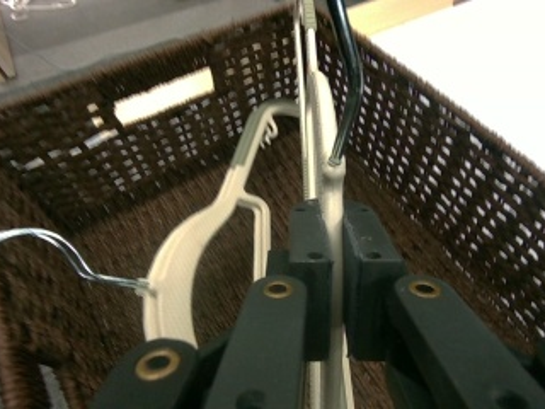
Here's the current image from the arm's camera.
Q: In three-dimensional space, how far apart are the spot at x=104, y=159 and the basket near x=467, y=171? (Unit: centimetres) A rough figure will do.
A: About 26 centimetres apart.
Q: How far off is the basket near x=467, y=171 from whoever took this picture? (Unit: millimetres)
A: Looks like 226 millimetres.
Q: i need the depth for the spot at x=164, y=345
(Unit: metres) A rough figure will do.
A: About 0.06 metres from the camera.
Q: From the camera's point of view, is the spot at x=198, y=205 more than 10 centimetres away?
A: Yes.
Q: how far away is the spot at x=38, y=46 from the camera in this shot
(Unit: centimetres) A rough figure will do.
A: It's 147 centimetres away.
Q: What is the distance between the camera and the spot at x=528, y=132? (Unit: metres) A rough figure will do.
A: It's 0.36 metres away.
